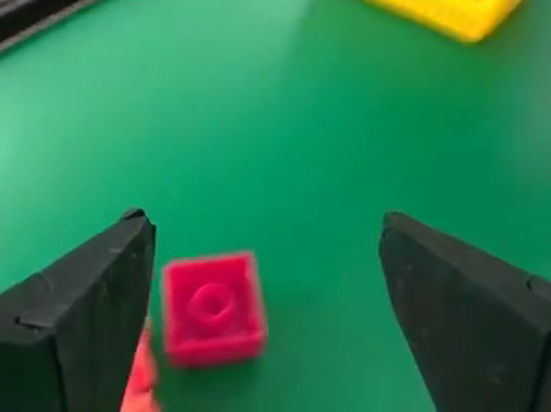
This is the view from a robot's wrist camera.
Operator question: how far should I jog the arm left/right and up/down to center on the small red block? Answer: Left 0.6 in, down 2.5 in.
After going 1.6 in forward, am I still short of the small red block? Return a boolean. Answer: True
